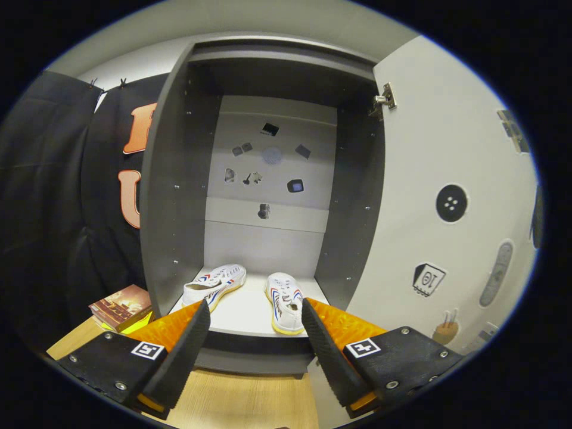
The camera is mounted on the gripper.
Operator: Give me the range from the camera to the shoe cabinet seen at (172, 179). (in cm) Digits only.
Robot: 28
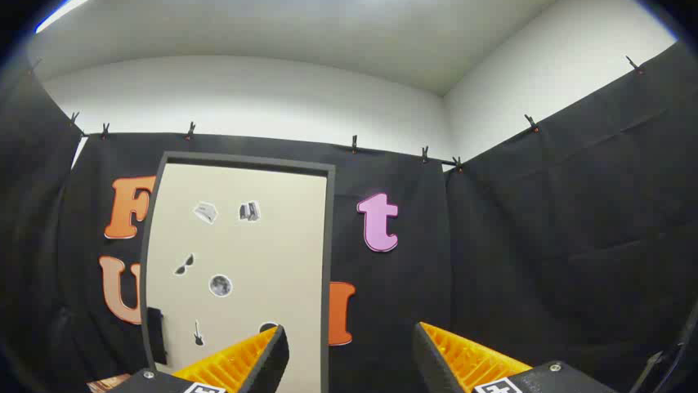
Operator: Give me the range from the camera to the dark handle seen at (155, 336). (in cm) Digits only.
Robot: 31
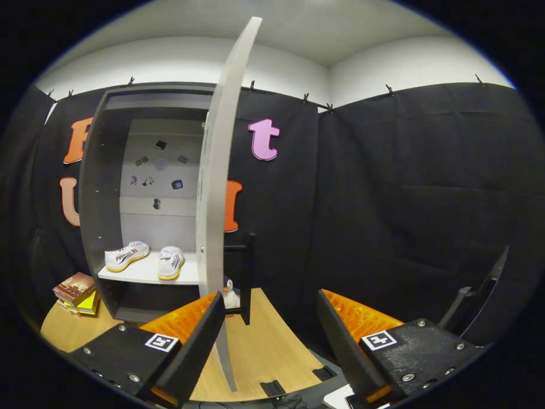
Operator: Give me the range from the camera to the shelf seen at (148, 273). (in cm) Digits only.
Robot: 45
